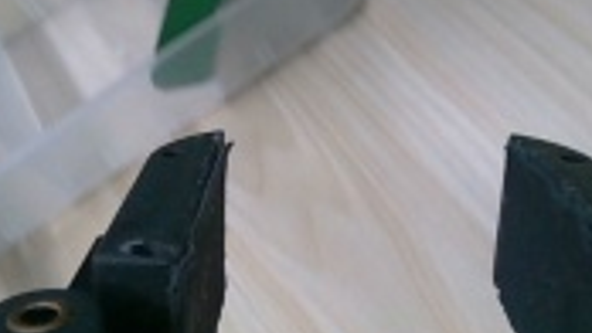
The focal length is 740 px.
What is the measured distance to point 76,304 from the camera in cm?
7.0

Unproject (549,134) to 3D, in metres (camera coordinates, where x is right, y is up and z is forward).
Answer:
(0.092, 0.012, 0.270)

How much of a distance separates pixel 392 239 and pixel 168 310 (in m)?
0.201

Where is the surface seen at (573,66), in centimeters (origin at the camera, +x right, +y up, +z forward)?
(10.6, 3.9, 28.2)

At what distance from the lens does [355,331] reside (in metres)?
0.253

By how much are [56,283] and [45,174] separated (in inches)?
1.80

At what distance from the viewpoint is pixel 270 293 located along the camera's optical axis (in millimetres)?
268

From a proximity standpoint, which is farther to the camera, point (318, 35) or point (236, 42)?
point (318, 35)

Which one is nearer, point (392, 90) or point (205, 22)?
point (205, 22)

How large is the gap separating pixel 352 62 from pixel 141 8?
120mm

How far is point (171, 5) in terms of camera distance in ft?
0.851

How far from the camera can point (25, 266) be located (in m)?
0.306

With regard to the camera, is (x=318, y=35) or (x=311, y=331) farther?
(x=318, y=35)

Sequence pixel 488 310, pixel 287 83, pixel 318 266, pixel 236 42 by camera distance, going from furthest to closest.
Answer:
1. pixel 287 83
2. pixel 236 42
3. pixel 318 266
4. pixel 488 310

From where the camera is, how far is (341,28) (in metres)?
0.325

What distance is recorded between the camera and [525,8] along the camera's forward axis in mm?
303

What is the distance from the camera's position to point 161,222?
0.254 feet

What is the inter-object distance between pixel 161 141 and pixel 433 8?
13.0cm

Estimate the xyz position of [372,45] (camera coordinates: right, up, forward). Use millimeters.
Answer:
(33, 52, 314)

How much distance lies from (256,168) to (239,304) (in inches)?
2.25

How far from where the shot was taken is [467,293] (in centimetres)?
24.8

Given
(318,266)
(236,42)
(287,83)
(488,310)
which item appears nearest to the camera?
(488,310)
